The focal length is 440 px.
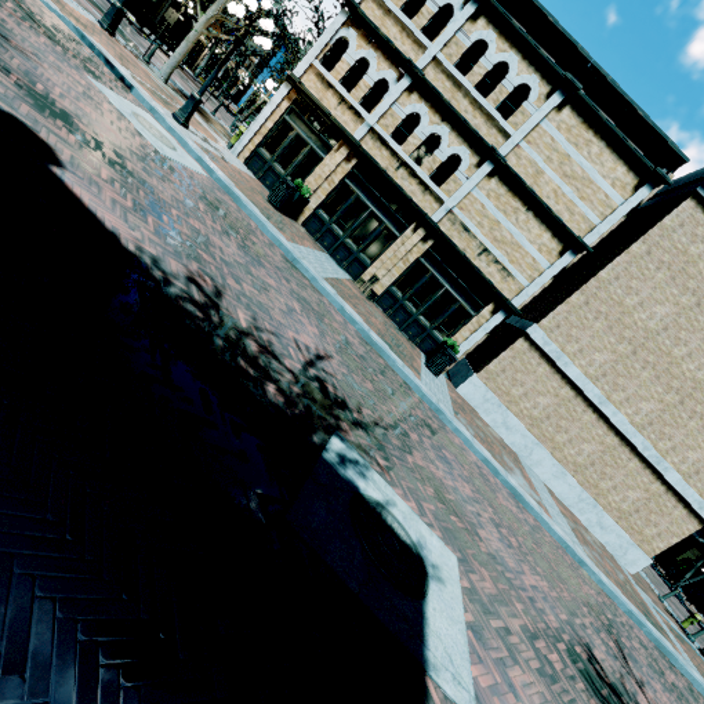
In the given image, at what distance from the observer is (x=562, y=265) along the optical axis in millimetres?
15262

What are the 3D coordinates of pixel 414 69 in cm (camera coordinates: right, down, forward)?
(198, -912, 1494)

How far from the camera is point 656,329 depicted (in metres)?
15.3

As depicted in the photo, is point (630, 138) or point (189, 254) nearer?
point (189, 254)

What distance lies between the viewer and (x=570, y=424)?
53.0ft

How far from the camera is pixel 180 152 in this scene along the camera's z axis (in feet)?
32.3

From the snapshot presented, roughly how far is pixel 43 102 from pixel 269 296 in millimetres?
3809

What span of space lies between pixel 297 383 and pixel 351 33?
14.8 meters

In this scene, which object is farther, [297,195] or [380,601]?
[297,195]

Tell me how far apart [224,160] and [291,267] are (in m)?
5.65

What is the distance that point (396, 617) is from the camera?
3.33m

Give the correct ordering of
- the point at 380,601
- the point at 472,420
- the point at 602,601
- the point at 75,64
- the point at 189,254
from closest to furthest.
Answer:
the point at 380,601 < the point at 189,254 < the point at 75,64 < the point at 602,601 < the point at 472,420

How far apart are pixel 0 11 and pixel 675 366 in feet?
63.6

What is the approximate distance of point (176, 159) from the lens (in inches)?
355

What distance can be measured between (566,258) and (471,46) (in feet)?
24.7

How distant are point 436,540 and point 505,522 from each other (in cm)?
380

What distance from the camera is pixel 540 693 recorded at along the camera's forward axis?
4.29m

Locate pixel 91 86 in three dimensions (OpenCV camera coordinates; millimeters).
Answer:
(-4853, -4913, 8155)

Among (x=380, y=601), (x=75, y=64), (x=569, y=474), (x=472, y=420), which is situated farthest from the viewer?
(x=569, y=474)

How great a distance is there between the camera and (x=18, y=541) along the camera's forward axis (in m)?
1.69

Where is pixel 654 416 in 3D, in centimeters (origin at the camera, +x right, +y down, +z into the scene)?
(1032, 225, 1571)

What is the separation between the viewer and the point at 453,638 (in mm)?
3759

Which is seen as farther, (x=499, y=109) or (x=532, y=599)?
(x=499, y=109)
